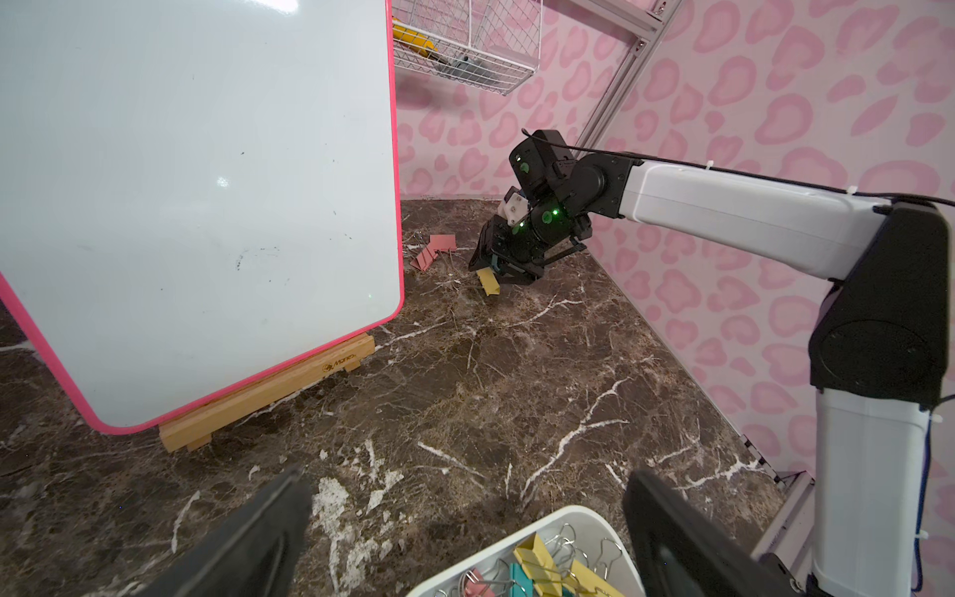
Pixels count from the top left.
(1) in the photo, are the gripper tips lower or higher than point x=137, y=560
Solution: Higher
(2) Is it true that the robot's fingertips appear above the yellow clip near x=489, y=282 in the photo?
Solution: No
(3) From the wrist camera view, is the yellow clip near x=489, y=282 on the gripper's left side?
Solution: No
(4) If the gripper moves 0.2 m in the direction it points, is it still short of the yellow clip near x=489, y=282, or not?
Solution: Yes
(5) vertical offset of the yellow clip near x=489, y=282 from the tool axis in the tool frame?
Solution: Down 0.132 m
